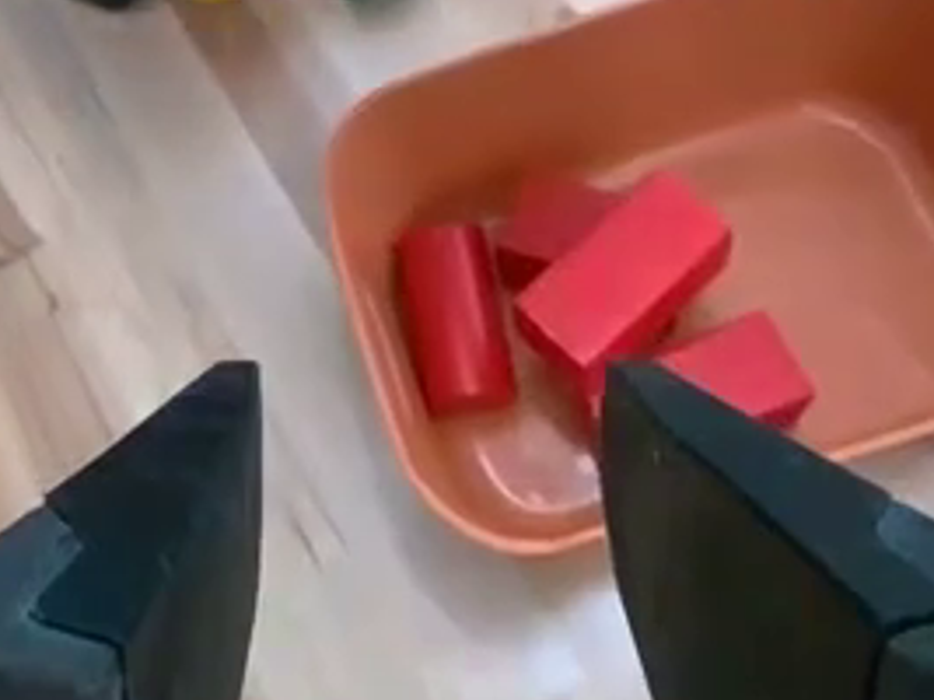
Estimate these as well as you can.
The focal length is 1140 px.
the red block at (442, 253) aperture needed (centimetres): 3
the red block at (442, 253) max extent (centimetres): 6
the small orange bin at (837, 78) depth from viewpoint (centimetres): 38
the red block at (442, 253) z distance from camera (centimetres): 37
